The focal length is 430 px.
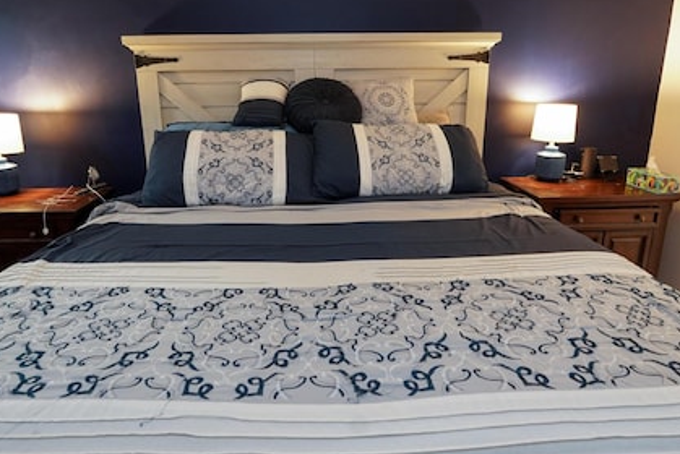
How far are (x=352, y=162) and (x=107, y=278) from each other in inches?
41.6

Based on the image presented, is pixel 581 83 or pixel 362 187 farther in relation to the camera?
pixel 581 83

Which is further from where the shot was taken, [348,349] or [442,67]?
[442,67]

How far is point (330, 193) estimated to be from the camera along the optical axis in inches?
73.6

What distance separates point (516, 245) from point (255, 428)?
106cm

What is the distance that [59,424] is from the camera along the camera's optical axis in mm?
723

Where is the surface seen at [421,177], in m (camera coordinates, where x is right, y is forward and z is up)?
(0.35, 1.90, 0.23)

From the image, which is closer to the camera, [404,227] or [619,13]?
[404,227]

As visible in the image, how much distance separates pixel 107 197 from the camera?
2417 mm

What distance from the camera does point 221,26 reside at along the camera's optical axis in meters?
2.28

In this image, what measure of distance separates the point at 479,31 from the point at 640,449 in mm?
2236

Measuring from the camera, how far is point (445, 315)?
1057mm

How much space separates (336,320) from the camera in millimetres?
1037

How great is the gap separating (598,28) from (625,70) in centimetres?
32

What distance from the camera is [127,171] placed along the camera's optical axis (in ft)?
8.22

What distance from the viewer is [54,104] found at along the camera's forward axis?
7.74 ft

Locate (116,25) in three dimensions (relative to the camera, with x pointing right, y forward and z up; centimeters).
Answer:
(-125, 224, 112)

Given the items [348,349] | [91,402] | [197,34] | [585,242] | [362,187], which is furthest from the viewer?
[197,34]

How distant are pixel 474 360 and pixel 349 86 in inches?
66.8

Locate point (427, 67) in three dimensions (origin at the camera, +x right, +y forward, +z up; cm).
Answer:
(49, 238, 92)

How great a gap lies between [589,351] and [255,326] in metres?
0.71

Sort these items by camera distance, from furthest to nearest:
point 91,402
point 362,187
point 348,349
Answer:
point 362,187
point 348,349
point 91,402

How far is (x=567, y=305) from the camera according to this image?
1111mm
